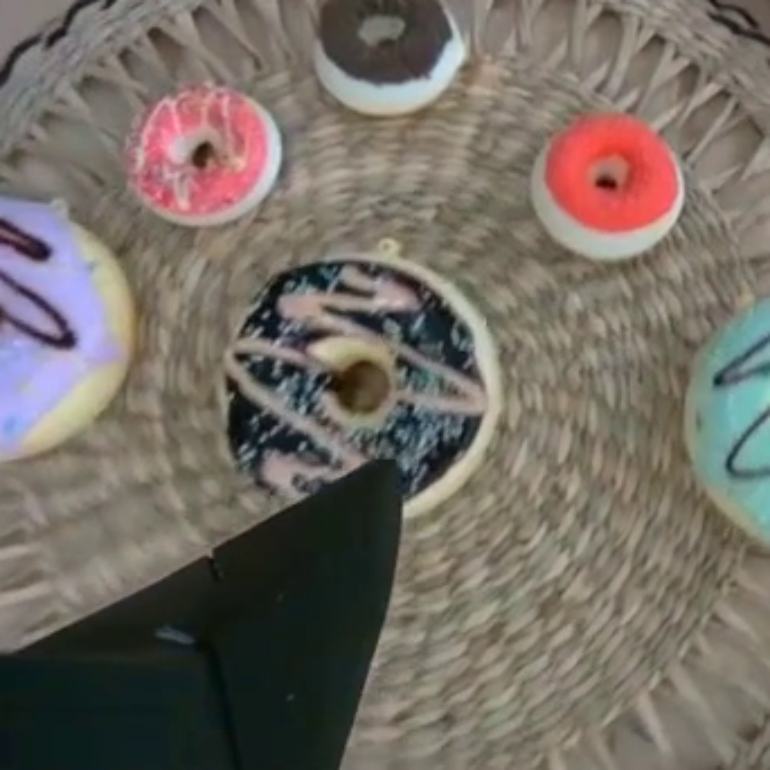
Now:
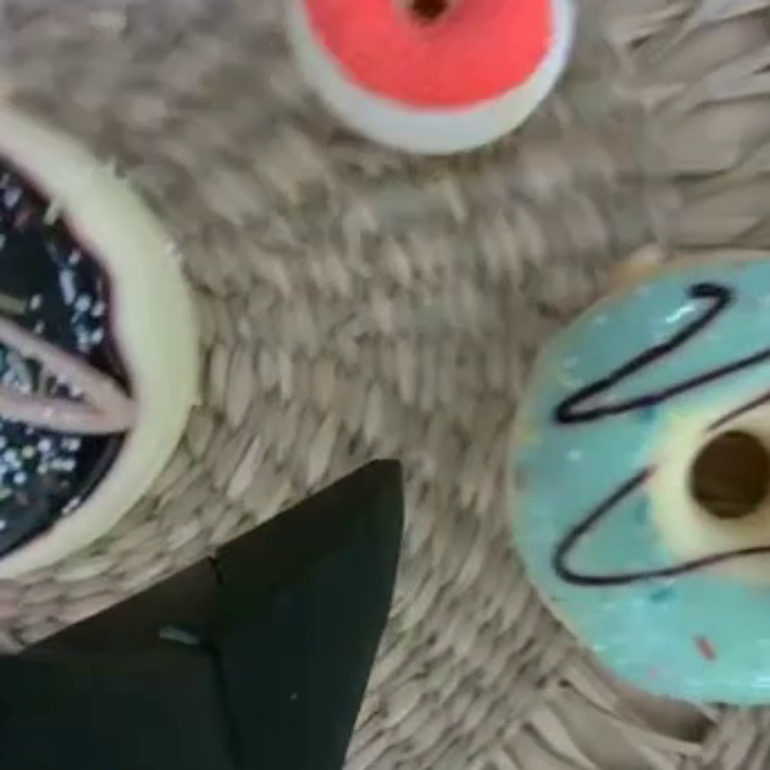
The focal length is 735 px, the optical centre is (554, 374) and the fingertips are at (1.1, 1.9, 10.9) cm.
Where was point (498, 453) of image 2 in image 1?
[671, 431]
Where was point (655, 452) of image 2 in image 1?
out of view
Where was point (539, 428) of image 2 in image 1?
[705, 391]
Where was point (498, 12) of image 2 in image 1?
[650, 179]
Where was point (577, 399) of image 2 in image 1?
[725, 371]
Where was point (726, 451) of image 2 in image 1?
out of view
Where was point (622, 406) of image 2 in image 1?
[751, 372]
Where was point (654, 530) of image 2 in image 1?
out of view
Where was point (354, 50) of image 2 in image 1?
[574, 206]
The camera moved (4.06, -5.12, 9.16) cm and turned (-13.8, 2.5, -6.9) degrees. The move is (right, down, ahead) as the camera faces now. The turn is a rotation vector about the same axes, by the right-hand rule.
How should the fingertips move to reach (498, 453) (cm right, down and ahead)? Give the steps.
Match in image 1: (671, 431)
Lens distortion: small
Without the rotation = (671, 431) rotated by (13.8, -2.5, 6.9) degrees = (642, 265)
Parallax in y = 265 - 453 = -188 px
Pixels from centre = 265 - 374 = -109 px
Depth = (focal length * move down - pixels from centre * move ahead) / parallax = (735 * (-5.12) - (-109) * 9.16) / (-188) = (-3763.2 - (-998.44)) / (-188) = -2764.76 / (-188) = 14.7 cm
Right of the camera = (x - centre x) * depth / focal length = (498 - 554) * 14.7 / 735 = -1.1 cm
Down from the camera = (y - centre y) * depth / focal length = (453 - 374) * 14.7 / 735 = 1.6 cm
Offset = (right, down, depth) - fingertips = (-1.1, 1.6, 14.7) - (1.1, 1.9, 10.9) = (-2.2, -0.3, 3.8) cm
Would closing now pinch that exact spot? no
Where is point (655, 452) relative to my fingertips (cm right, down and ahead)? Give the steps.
Match in image 1: out of view, so can't triangulate
Depth: about 12.2 cm
Right of the camera = (x - centre x) * depth / focal length = (655 - 554) * 12.2 / 735 = 1.7 cm
Down from the camera = (y - centre y) * depth / focal length = (452 - 374) * 12.2 / 735 = 1.3 cm
Offset = (right, down, depth) - fingertips = (1.7, 1.3, 12.2) - (1.1, 1.9, 10.9) = (0.6, -0.6, 1.3) cm
Would closing now pinch that exact spot? maybe
